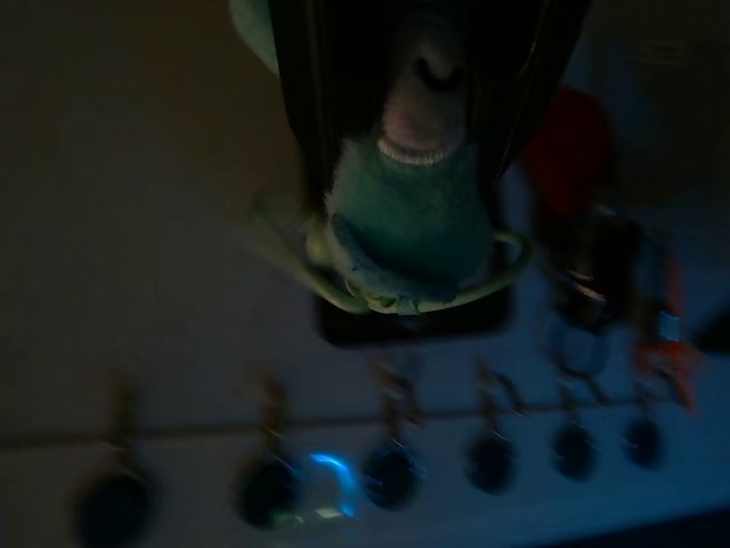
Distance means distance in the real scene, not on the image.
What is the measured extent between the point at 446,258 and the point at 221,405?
0.288 ft

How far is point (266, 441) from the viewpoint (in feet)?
0.45

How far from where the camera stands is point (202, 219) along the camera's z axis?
13.2 centimetres

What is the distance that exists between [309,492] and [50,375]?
80mm

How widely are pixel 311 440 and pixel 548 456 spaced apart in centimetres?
9.5

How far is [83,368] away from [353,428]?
80 mm

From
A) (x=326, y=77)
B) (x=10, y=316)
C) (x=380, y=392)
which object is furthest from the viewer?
(x=380, y=392)

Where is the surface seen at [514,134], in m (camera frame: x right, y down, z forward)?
(0.024, -0.023, 0.072)

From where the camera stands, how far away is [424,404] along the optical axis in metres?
0.16

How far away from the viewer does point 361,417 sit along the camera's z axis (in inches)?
5.80

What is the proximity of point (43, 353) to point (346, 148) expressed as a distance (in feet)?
0.33

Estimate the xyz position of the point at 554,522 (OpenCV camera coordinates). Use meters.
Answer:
(0.074, 0.094, 0.174)

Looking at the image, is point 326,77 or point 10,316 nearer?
point 326,77

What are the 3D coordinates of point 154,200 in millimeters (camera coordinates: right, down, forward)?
(-59, -23, 127)

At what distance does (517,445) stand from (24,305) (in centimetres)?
16.4

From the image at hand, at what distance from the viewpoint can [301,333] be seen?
0.464 feet

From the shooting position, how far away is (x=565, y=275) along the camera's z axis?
172 mm

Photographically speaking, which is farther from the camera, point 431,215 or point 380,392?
point 380,392

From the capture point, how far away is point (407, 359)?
15.4 centimetres

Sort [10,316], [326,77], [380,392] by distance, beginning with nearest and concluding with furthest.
[326,77], [10,316], [380,392]

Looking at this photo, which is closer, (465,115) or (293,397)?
(465,115)

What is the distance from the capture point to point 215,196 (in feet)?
0.44

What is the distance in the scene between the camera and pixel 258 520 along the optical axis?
0.438 ft
